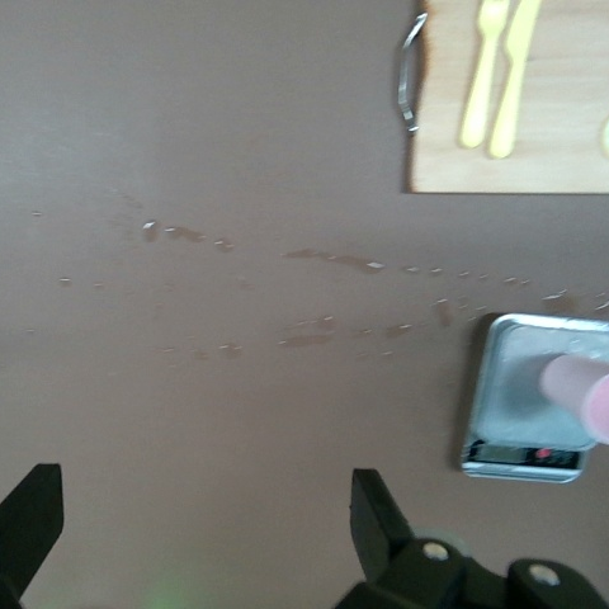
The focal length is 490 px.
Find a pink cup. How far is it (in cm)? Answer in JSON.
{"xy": [599, 392], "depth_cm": 45.5}
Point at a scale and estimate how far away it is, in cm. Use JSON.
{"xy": [523, 437], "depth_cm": 56.1}
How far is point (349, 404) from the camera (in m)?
0.593
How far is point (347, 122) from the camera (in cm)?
51.9
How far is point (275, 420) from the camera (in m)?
0.597
